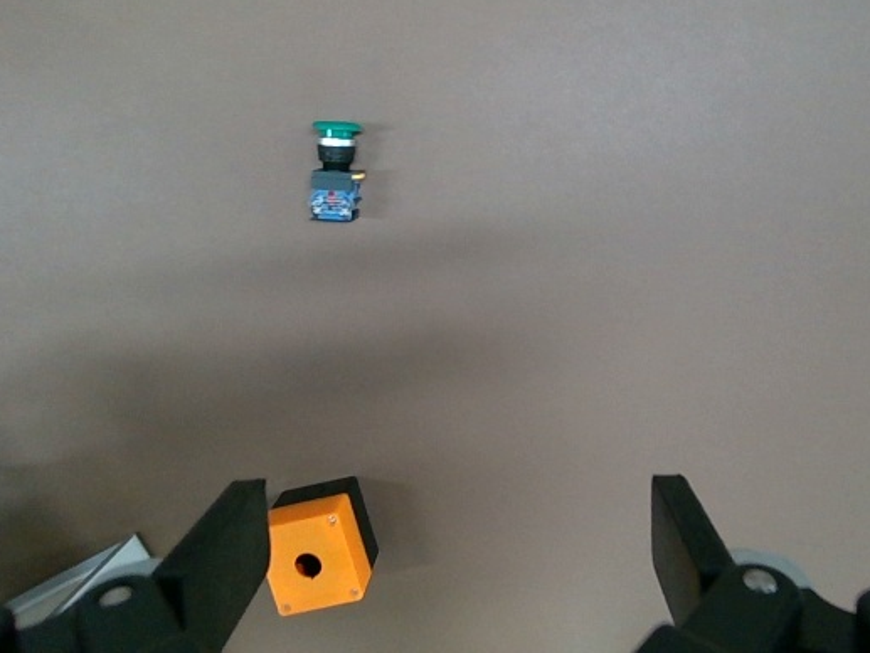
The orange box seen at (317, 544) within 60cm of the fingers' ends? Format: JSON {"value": true}
